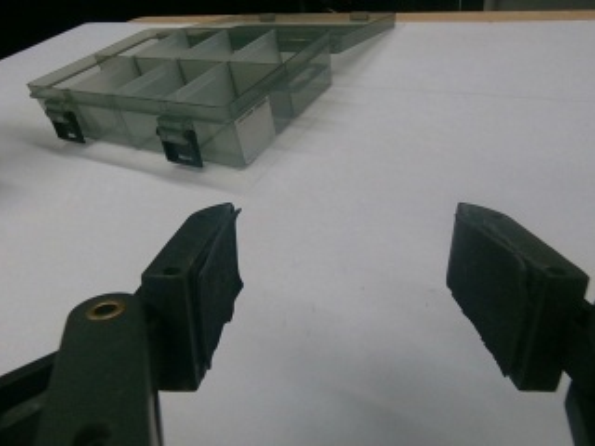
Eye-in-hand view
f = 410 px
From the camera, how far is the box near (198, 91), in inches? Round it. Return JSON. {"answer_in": 10}
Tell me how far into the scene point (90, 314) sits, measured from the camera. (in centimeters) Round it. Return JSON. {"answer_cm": 7}
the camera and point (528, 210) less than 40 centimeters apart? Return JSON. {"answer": true}
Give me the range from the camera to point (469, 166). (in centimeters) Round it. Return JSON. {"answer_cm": 21}
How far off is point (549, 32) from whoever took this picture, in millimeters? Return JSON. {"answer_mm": 333}
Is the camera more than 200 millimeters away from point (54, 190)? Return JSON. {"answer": true}
